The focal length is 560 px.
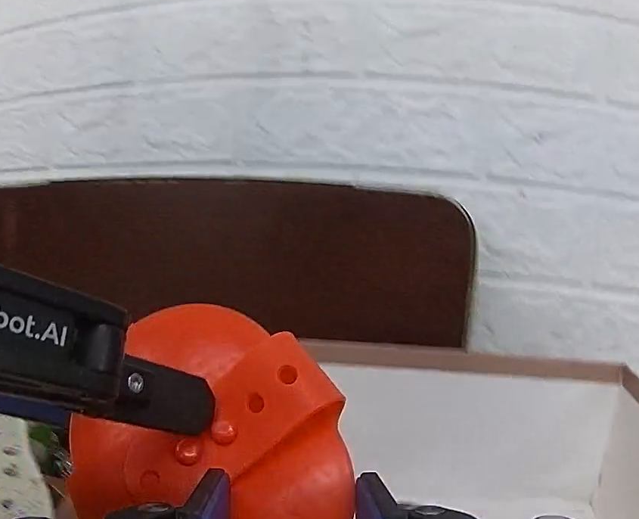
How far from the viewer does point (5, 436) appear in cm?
31.3

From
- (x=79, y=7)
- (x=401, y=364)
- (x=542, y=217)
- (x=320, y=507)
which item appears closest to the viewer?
(x=320, y=507)

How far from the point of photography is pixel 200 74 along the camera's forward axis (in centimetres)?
45.6

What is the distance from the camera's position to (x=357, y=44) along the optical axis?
1.405 feet

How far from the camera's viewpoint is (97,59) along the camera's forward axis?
0.472 metres

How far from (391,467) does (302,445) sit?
0.880 feet

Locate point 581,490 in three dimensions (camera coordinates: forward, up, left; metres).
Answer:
(0.364, -0.165, -0.199)

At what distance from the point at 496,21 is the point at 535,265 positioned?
0.195 meters

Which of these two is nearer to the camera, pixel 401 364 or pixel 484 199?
pixel 401 364

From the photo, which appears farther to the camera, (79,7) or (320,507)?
(79,7)

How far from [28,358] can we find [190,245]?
34.9cm

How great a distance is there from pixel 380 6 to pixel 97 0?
0.853ft

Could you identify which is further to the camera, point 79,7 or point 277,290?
point 79,7

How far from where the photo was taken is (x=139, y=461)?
14.2 centimetres

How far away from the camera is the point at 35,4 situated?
1.568ft

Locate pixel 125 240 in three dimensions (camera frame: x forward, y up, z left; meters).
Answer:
(0.443, 0.019, 0.157)

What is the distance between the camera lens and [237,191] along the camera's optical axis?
0.417 m

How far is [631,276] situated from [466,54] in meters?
0.217

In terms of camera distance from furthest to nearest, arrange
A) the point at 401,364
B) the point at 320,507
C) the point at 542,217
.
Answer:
1. the point at 542,217
2. the point at 401,364
3. the point at 320,507

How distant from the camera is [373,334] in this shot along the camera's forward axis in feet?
1.320

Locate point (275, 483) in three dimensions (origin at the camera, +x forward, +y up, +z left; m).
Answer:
(0.132, -0.055, 0.011)

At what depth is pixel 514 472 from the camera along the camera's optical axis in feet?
1.212

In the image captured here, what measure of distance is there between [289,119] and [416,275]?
16.3 cm
